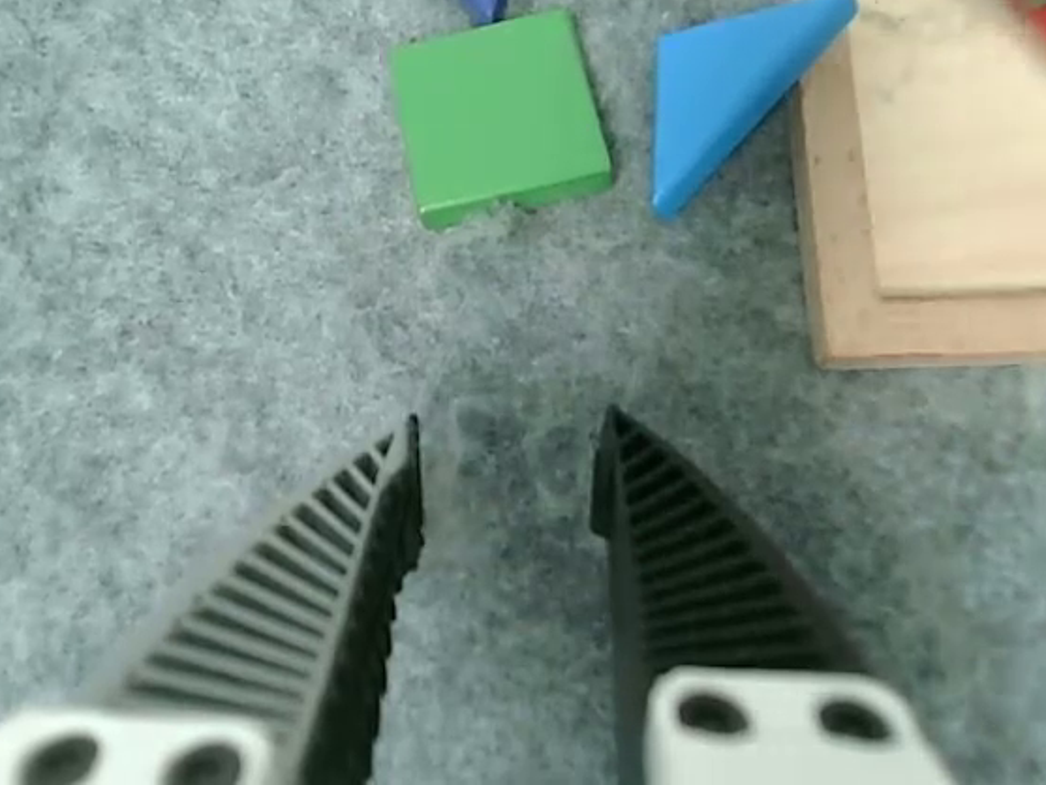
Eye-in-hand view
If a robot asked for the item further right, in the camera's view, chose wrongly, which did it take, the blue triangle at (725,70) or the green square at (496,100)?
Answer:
the green square
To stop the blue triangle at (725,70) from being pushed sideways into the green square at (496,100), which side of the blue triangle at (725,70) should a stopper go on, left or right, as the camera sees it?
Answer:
left
